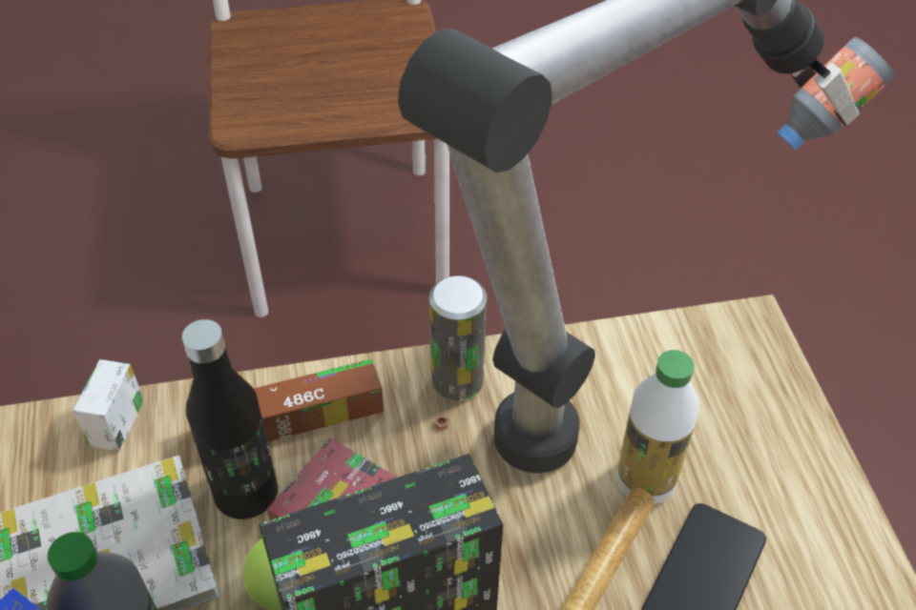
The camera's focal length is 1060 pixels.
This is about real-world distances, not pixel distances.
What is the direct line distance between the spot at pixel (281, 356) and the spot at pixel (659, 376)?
Around 1360 millimeters.
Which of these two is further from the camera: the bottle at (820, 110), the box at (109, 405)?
I'd go with the bottle.
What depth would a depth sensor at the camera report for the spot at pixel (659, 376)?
It's about 873 millimeters away.
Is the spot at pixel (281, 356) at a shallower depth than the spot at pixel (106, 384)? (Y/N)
N.
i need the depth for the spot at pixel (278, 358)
The depth is 2125 millimeters.
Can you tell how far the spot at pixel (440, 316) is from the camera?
Around 968 millimeters.
